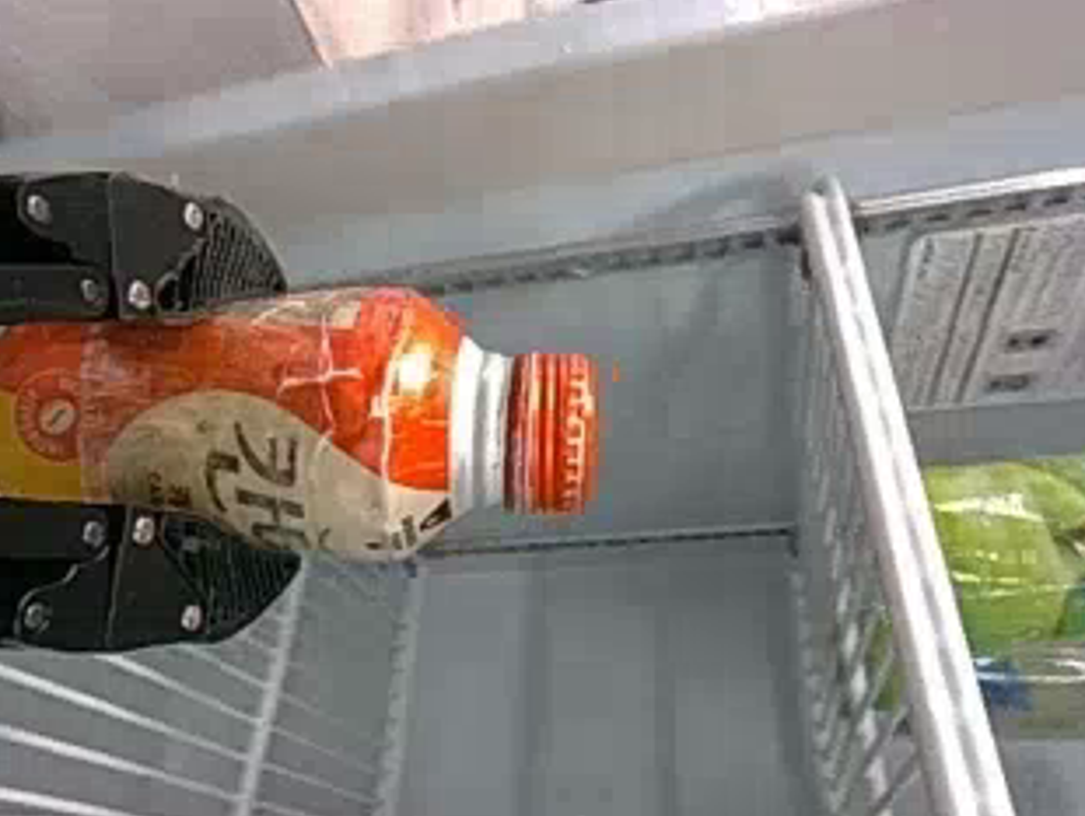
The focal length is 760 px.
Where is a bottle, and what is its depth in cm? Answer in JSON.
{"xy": [309, 418], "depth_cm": 13.5}
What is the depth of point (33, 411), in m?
0.15
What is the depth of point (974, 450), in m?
0.43
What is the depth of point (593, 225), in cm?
31.7
